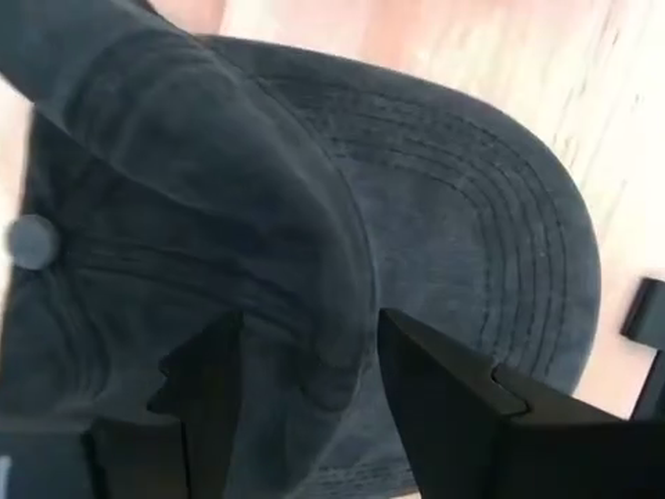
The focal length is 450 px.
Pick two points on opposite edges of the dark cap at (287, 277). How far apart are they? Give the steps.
Actual span ≈ 20.9 cm
Edge pixels: (22, 207), (586, 357)
Span in the image = √((586 − 22)² + (357 − 207)²) = 584 px
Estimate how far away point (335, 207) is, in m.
0.140
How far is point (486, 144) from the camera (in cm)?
15.3
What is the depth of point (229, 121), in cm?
12.4
